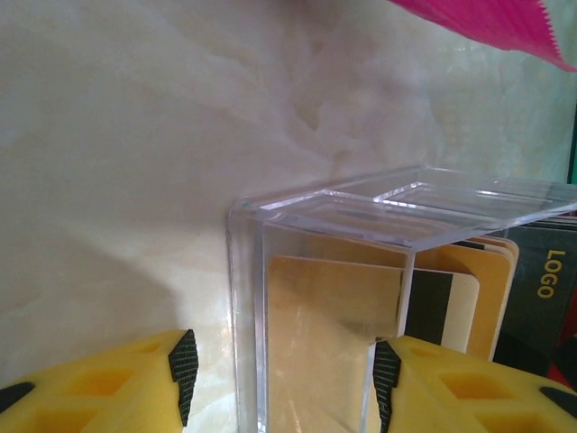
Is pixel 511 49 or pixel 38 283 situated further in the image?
pixel 511 49

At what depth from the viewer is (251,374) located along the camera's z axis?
12.2 centimetres

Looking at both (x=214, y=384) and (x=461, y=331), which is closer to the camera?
(x=461, y=331)

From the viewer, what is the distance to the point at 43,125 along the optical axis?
67 mm

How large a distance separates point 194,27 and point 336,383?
0.326ft

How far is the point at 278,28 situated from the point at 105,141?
0.053m

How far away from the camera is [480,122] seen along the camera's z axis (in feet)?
0.575

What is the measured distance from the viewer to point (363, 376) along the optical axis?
9.7 centimetres

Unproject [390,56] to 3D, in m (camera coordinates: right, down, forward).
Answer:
(0.038, -0.057, 0.123)

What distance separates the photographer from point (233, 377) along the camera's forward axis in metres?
0.117

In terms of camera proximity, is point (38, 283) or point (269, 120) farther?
point (269, 120)

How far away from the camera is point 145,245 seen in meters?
0.086

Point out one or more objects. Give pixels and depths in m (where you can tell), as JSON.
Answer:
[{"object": "tan cards", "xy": [329, 308], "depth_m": 0.096}, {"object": "clear box", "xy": [248, 299]}]

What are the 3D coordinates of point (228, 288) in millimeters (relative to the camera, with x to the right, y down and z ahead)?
(-16, 20, 106)

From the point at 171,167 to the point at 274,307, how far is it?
0.049 meters

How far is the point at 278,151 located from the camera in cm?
10.3

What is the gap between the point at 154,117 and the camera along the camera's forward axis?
80 millimetres

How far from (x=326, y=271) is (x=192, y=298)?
0.038 meters
